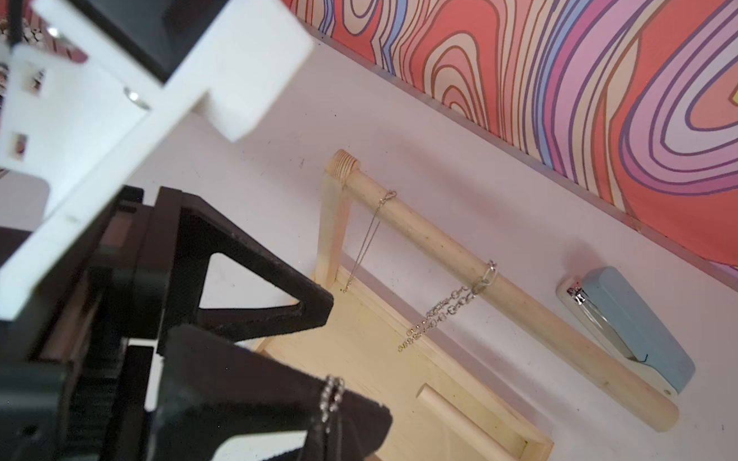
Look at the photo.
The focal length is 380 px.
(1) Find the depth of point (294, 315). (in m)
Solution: 0.176 m
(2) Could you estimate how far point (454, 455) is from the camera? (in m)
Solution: 0.419 m
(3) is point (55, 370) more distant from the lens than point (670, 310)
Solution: No
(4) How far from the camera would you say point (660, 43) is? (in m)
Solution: 0.449 m
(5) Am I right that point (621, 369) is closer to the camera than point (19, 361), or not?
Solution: No
